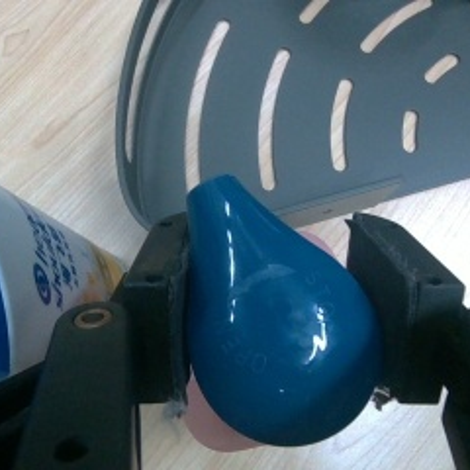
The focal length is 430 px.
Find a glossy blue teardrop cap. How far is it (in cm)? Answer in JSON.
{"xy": [284, 337], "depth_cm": 8.0}
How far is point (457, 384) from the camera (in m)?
0.07
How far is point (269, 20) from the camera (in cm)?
24.8
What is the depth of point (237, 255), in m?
0.09
